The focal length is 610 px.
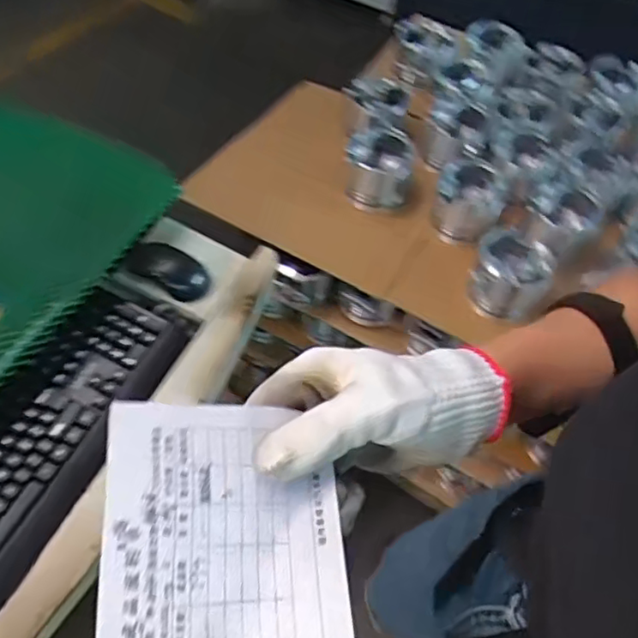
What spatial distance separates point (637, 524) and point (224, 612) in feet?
0.537

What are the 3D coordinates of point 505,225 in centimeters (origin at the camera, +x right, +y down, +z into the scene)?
(30.0, -15.1, 98.9)

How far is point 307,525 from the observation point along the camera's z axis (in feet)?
0.887

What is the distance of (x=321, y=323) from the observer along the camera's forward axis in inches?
43.38

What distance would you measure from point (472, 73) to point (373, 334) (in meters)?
0.591

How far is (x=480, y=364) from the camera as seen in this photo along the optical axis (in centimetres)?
31.9

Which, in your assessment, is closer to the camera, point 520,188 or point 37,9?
point 520,188

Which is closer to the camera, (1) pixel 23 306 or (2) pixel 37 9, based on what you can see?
(1) pixel 23 306

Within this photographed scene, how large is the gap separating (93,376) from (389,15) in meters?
2.349

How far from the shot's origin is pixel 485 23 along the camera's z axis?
4.244 ft

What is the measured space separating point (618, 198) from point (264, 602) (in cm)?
101.2

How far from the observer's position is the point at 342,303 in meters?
1.042

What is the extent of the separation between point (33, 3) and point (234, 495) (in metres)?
1.575

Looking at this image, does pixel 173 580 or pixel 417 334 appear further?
pixel 417 334

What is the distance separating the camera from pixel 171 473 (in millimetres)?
258

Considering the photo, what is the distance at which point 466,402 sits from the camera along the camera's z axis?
301 millimetres

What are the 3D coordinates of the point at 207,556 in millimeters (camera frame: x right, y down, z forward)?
(-45, 97, 251)

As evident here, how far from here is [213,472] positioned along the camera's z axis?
0.869 ft

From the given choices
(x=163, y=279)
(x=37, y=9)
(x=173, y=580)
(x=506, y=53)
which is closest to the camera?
(x=173, y=580)

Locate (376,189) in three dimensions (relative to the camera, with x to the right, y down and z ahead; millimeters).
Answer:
(98, -220, 1039)

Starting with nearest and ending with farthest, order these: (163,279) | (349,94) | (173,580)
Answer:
(173,580) < (163,279) < (349,94)

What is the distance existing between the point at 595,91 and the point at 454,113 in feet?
0.983

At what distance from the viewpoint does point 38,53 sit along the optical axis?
5.180 feet
